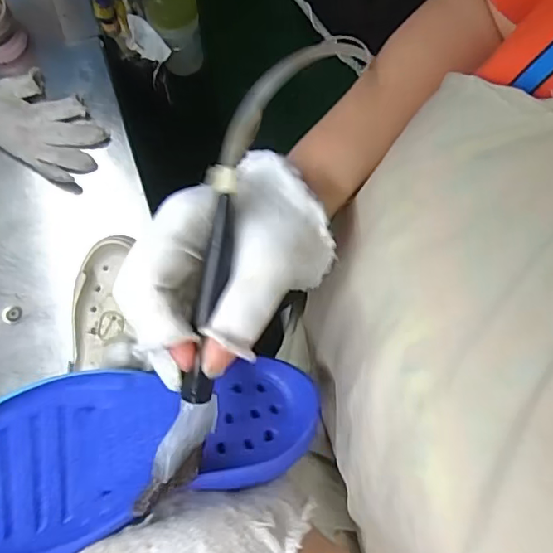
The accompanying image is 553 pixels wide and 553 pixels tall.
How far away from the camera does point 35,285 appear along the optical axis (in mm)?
606

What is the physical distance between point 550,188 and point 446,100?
0.070 m

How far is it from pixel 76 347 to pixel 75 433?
0.967ft

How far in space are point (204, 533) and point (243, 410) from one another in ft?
0.223

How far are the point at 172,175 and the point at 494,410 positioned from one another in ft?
3.077

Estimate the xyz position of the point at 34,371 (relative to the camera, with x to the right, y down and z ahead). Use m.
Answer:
(-0.258, 0.099, 0.579)

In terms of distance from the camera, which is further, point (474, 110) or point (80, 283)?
point (80, 283)

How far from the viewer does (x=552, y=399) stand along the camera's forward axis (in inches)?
7.10

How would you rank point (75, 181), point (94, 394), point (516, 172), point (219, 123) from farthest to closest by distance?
point (219, 123) → point (75, 181) → point (94, 394) → point (516, 172)

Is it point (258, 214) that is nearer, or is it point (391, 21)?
point (258, 214)

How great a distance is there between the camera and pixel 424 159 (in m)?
0.238

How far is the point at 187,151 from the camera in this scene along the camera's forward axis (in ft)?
3.463

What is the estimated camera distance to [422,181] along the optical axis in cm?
23.6

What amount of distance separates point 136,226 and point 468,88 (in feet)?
1.572

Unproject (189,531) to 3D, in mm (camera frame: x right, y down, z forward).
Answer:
(-42, 121, 268)

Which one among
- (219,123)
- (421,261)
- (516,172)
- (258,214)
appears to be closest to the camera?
(516,172)

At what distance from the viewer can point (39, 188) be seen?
63.7cm

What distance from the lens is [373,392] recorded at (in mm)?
262

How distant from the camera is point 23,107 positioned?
63.6 centimetres

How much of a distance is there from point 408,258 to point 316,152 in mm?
85

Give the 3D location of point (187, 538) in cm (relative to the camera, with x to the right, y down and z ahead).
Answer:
(-4.2, 12.3, 26.6)

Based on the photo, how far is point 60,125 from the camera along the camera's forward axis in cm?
64.0

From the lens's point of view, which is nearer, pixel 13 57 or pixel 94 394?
pixel 94 394
